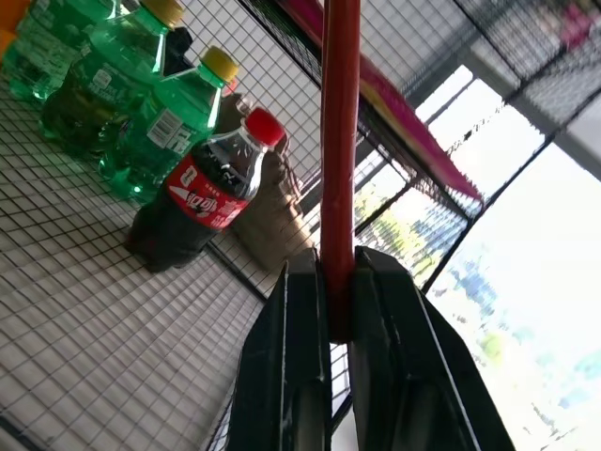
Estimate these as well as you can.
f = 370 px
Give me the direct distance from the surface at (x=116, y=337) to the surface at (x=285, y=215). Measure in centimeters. 22.5 centimeters
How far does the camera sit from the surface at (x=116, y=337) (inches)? 8.9 inches
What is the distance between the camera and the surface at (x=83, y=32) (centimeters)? 30.2 centimeters
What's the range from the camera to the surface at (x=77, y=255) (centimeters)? 24.8 centimeters
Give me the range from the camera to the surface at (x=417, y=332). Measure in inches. 2.5 inches
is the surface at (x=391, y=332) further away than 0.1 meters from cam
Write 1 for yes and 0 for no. 0
